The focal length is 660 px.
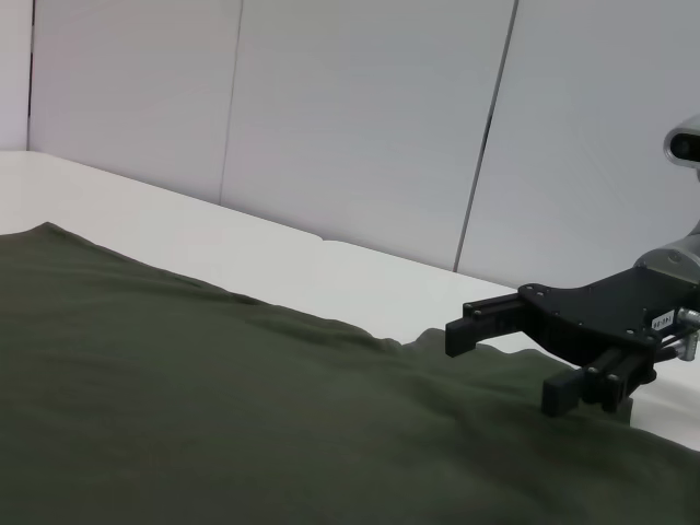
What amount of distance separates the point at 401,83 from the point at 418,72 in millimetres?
24

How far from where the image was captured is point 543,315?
0.39 meters

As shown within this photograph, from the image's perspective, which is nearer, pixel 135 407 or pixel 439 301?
pixel 135 407

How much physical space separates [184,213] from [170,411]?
51.8 centimetres

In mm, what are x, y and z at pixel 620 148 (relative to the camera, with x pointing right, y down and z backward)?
(295, -125, -713)

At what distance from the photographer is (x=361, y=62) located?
2.668 feet

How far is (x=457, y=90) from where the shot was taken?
771mm

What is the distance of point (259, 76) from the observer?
0.88 m

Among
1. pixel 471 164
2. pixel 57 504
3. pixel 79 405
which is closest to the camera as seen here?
pixel 57 504

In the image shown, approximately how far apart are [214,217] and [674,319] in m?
0.61

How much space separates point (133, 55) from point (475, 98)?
49.8 cm

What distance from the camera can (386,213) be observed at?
84.3 centimetres

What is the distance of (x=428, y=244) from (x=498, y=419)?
40.5 cm

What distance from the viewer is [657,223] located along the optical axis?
2.342ft

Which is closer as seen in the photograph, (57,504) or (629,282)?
(57,504)

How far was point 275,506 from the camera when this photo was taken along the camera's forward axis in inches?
12.67

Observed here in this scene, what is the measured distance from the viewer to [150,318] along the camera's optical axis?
51.3 centimetres

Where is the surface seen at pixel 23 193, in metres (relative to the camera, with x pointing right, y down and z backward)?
(-0.395, -0.091, -0.835)

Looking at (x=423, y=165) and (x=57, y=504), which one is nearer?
(x=57, y=504)

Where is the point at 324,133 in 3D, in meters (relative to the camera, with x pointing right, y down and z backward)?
(-0.023, -0.170, -0.855)

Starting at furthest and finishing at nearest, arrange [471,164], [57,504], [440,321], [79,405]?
[471,164]
[440,321]
[79,405]
[57,504]

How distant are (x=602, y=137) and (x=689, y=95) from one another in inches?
3.51

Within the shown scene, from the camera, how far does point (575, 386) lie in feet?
1.14
